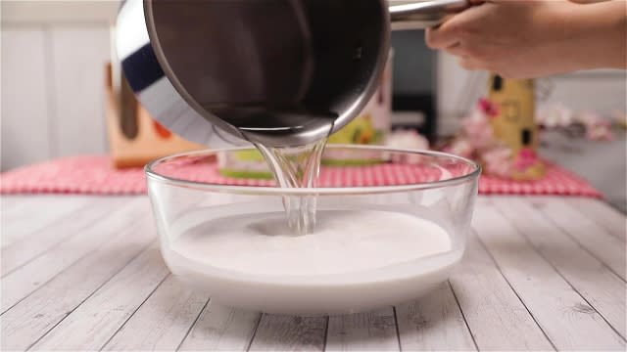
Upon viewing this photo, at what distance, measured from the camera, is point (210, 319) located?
63 centimetres

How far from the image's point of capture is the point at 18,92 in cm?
187

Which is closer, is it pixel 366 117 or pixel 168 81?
pixel 168 81

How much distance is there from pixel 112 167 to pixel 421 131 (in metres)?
0.73

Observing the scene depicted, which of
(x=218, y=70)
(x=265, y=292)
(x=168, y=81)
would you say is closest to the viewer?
(x=265, y=292)

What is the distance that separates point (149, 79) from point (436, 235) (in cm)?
31

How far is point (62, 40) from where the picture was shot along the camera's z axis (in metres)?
1.85

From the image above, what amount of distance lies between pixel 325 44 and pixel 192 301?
36 centimetres

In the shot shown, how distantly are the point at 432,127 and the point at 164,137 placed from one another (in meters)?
0.68

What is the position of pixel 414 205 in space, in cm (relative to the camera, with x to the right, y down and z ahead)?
(9, 3, 64)

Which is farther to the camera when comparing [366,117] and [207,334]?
[366,117]

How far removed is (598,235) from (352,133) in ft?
1.96

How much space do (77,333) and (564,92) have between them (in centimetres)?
154

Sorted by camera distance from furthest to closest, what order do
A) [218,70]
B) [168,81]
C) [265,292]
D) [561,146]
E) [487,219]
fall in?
[561,146] > [487,219] > [218,70] > [168,81] > [265,292]

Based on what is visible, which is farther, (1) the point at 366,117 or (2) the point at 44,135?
(2) the point at 44,135

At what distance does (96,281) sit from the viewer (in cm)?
75

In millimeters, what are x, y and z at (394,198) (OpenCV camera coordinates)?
(71, 19, 630)

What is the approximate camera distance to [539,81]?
69.5 inches

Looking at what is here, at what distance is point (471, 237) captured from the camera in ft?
3.08

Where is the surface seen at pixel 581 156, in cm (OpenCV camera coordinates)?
(58, -4, 156)

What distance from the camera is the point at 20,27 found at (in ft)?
6.04

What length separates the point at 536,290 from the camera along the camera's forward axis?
2.34ft

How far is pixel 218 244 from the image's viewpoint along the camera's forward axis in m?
0.62
